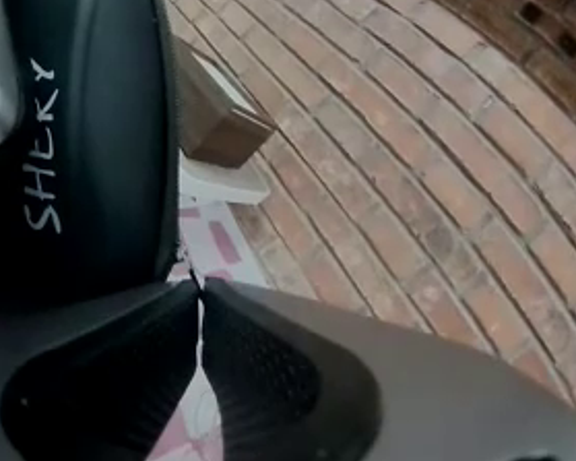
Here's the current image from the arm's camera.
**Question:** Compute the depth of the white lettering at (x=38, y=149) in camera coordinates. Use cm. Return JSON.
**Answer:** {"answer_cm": 7.7}

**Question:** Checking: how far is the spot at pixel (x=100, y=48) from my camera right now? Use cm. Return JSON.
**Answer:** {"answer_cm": 7.5}

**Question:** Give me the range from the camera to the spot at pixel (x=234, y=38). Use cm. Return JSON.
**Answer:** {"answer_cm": 58.1}

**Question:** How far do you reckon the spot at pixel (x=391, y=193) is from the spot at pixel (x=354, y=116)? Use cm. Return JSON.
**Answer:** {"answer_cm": 13.7}

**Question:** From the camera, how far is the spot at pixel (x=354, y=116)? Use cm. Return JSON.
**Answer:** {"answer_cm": 50.2}

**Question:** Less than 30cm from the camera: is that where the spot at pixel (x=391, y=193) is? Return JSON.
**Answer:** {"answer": false}

